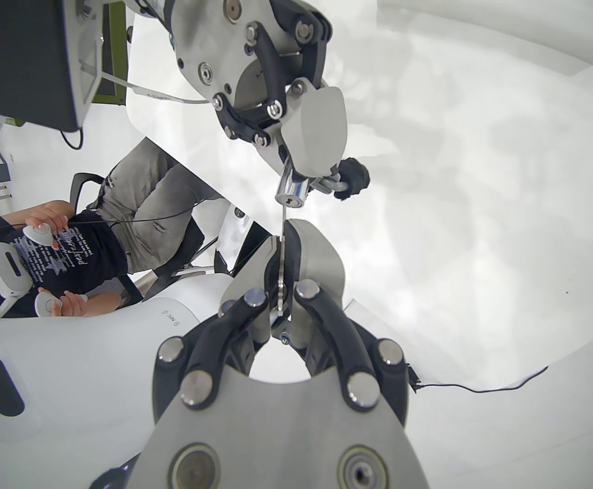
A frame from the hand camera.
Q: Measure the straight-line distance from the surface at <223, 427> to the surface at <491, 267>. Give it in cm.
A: Around 38.7 centimeters.
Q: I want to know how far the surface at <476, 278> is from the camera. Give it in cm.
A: Close to 30.6 centimeters.
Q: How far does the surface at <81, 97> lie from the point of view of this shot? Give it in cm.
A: I'd estimate 7.5 centimeters.
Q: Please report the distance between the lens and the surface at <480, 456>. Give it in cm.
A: It's about 109.8 centimeters away.
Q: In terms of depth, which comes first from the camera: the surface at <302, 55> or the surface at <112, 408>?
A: The surface at <302, 55>, I think.
